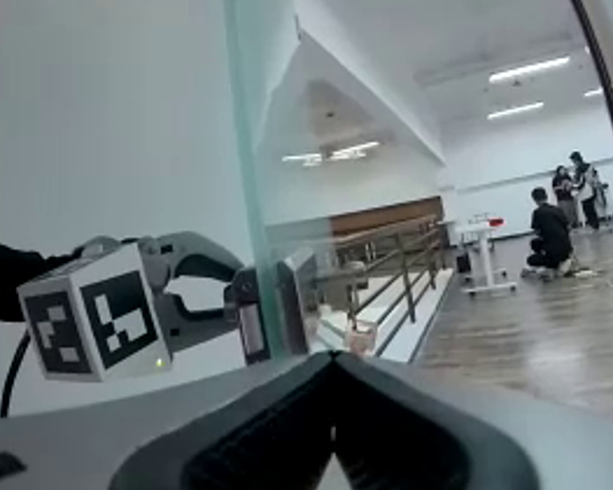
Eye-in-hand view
Q1. Where along the depth axis is the spot at (131, 52), counting from the camera? Tell me briefly.
A1. Around 0.58 m.

Q2. Can you tell how far the spot at (481, 211) is from the camera? Tell me briefly.
A2. That's 3.60 m.

Q3. Find the distance between the spot at (586, 115) and the camera. Tell me briefly.
A3. Roughly 3.06 m.

